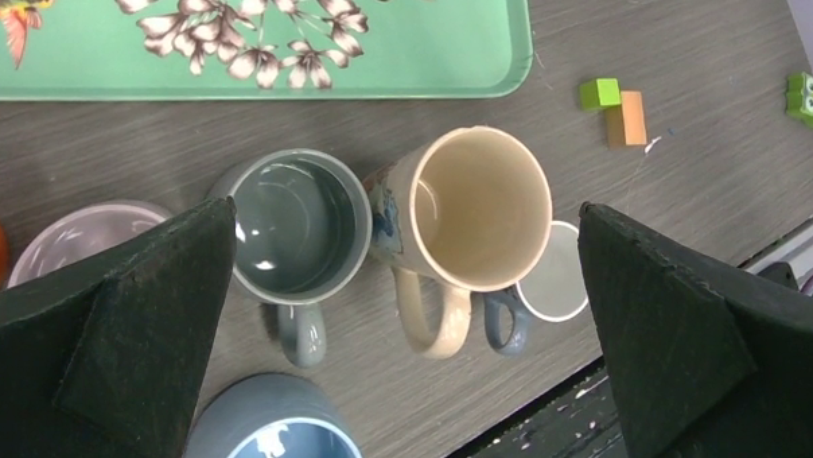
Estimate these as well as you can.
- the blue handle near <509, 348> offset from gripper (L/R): right: 0.068 metres
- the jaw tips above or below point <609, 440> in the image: above
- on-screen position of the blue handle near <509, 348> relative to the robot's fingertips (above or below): below
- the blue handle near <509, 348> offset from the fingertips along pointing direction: 0.068 metres
